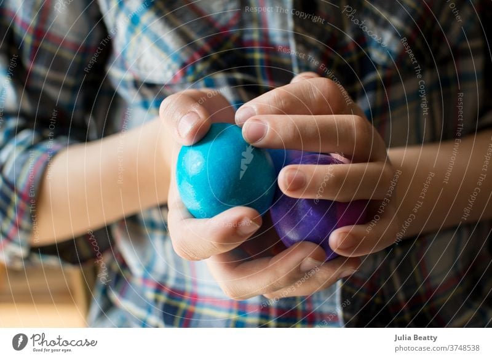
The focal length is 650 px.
Guess how far the purple dyed egg at pixel (314, 211) is from the lens. Round it.
Answer:
30cm.
Which one's nearer, pixel (85, 154) or the teal egg at pixel (224, 173)?
Answer:
The teal egg at pixel (224, 173).
So how far away from us is pixel (406, 29) in this picture? Round it.
Answer:
37cm.
What distance is pixel (35, 154) from the camera at? Round it.
Answer:
38cm.
How much distance separates the camera from pixel (10, 40)? Round it.
Answer:
37cm.
